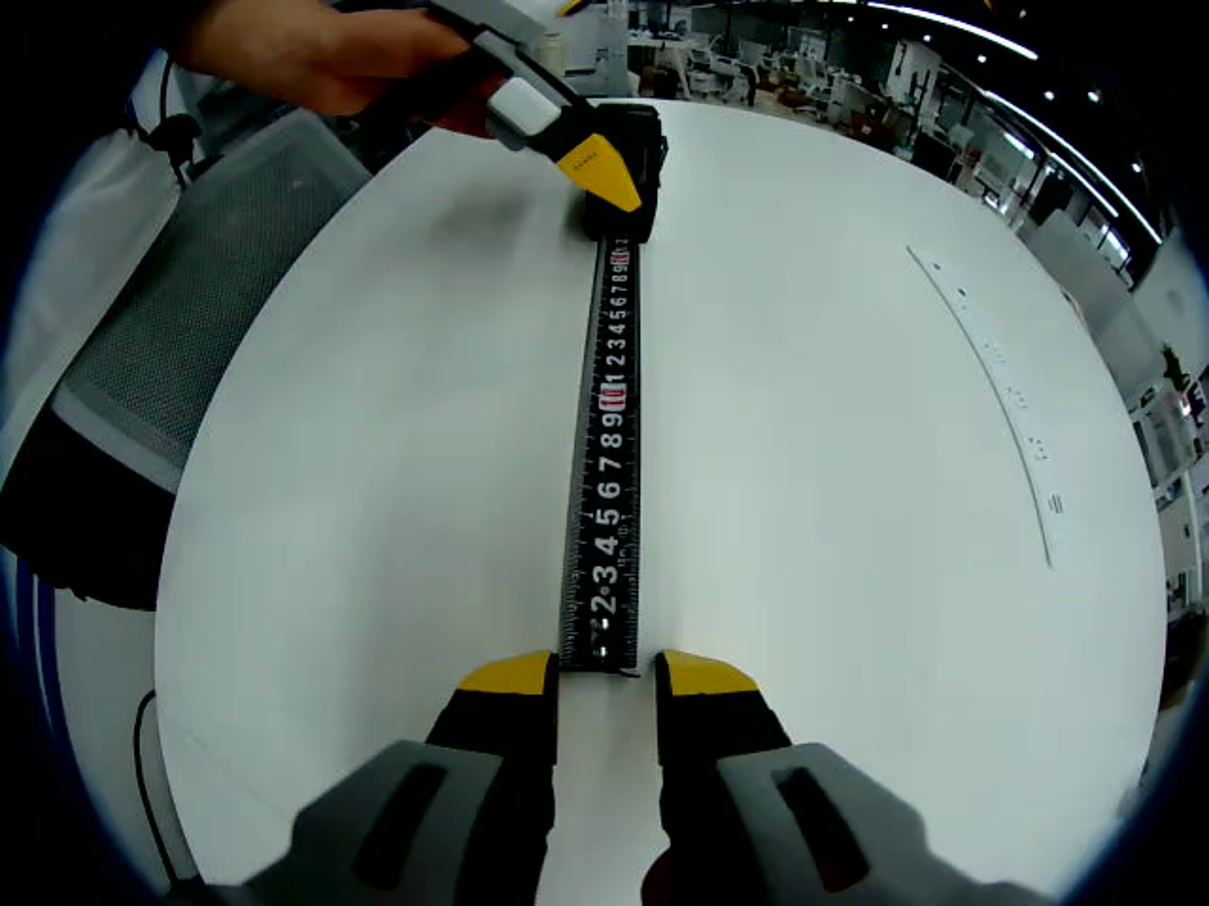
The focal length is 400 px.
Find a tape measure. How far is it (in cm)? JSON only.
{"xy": [597, 637], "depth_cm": 11.7}
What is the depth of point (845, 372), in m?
0.182
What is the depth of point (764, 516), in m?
0.149
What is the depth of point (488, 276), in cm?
21.3
